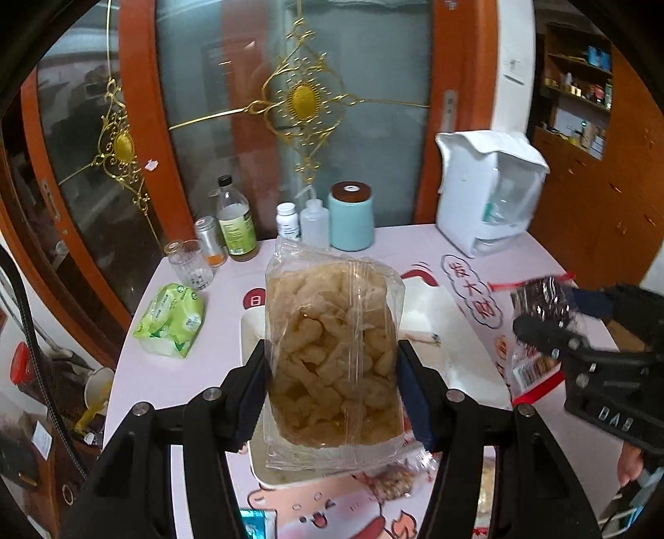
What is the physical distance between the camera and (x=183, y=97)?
359 millimetres

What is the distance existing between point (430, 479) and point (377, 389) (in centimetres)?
28.1

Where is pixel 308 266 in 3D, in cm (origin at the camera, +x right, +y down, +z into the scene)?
(-0.9, -0.6, 10.9)

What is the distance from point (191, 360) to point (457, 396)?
427 millimetres

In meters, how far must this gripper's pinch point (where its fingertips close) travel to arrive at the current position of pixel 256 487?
0.275

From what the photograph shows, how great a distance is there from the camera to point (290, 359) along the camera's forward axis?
99 mm

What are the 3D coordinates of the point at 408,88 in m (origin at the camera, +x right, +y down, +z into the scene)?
(0.177, -0.436, 0.436)

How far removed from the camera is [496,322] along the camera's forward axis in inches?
16.49

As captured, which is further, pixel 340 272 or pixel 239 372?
pixel 340 272

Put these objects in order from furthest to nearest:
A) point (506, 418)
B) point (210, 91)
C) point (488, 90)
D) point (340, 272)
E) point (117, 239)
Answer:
point (117, 239) → point (488, 90) → point (210, 91) → point (340, 272) → point (506, 418)

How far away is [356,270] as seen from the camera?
0.109m

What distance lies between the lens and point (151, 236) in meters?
0.592

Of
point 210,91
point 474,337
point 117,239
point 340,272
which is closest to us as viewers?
point 340,272

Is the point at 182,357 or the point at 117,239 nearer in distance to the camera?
the point at 182,357

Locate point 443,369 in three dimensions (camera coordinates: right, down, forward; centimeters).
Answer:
(15.5, 12.1, 31.2)

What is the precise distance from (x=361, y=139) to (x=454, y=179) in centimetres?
23.0

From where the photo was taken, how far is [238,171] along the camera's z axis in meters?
0.515

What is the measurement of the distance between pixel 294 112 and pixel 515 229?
579 mm

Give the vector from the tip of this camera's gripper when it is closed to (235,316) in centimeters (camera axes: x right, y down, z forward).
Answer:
(-17.4, 3.1, 31.7)

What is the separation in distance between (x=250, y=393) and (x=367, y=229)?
0.507 metres

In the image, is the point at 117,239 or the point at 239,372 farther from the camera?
the point at 117,239

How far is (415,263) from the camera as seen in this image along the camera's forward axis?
543mm

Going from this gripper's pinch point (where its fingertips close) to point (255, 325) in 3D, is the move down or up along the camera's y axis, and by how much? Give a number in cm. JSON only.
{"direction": "down", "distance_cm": 3.1}

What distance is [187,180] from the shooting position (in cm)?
49.4

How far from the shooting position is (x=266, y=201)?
0.583m

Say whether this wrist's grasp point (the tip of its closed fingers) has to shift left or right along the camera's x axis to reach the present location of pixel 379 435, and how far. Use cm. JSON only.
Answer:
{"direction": "right", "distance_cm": 2.2}

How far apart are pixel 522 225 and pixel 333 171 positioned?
19.83 inches
